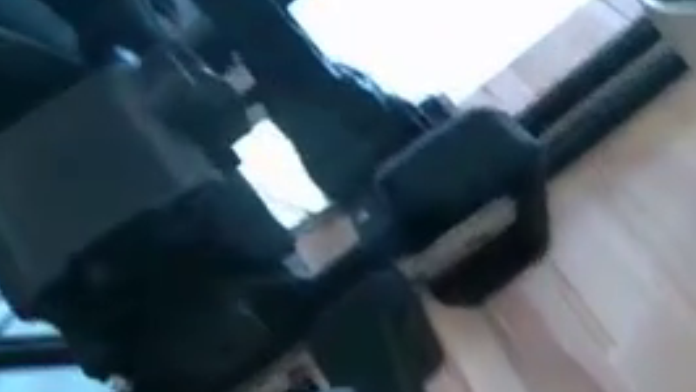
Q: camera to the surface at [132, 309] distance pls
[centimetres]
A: 21.6 centimetres
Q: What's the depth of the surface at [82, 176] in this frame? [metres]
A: 0.191 metres
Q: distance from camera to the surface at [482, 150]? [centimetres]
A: 22.1 centimetres
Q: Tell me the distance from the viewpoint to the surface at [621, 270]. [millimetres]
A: 579 millimetres
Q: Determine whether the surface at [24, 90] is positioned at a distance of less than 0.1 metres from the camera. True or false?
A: false
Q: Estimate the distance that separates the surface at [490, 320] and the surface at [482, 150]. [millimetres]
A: 426 millimetres
